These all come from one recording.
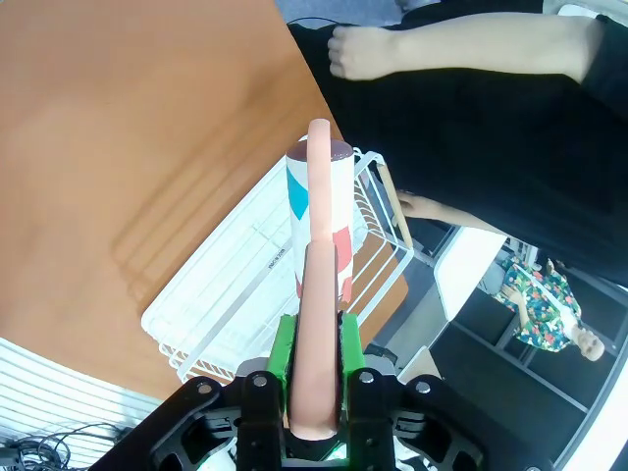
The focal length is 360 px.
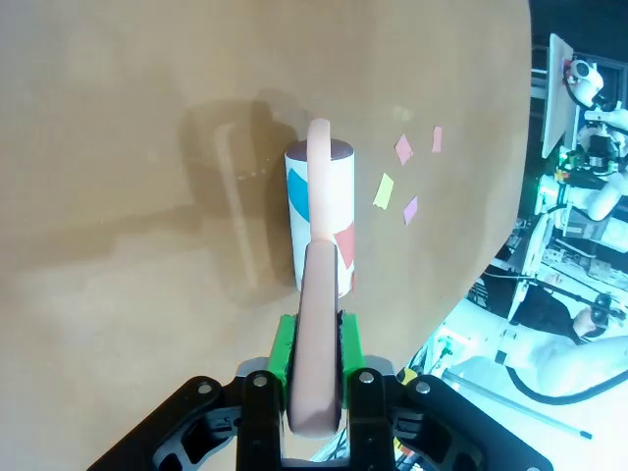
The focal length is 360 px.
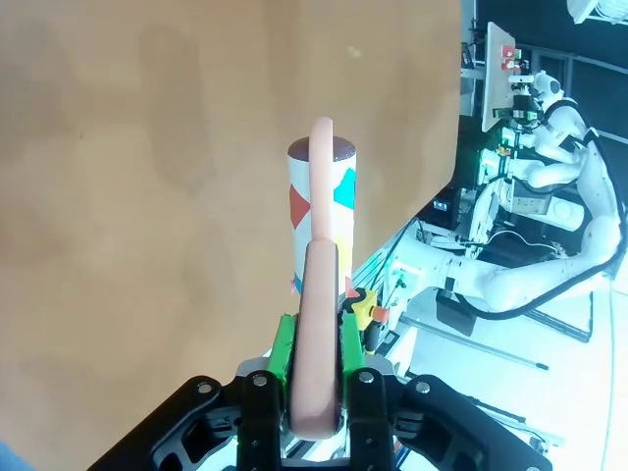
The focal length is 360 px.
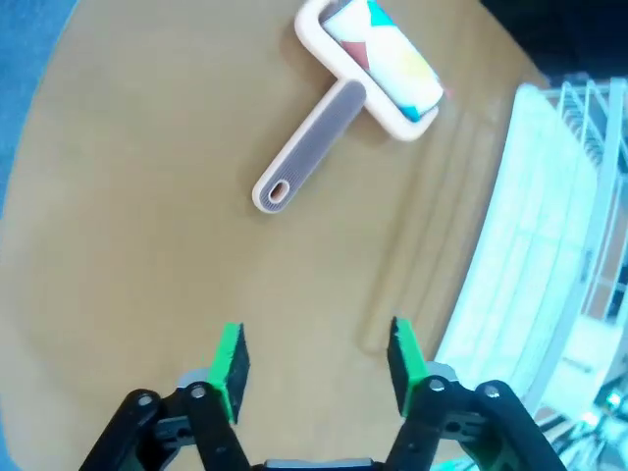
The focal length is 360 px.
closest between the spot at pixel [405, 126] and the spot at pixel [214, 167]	spot at pixel [214, 167]
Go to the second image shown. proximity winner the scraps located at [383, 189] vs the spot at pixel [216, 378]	spot at pixel [216, 378]
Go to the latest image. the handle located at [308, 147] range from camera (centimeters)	25
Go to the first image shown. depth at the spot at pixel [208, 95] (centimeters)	43
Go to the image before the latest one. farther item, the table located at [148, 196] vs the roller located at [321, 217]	table
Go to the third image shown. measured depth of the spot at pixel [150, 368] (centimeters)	32
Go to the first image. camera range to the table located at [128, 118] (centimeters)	37
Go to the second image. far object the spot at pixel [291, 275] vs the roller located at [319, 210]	spot at pixel [291, 275]
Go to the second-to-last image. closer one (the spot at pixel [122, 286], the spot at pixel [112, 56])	spot at pixel [112, 56]
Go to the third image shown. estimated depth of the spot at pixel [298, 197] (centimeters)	20
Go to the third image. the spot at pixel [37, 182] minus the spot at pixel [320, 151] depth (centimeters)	3
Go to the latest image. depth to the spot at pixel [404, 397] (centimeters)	11
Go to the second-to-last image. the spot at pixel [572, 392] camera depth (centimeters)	239
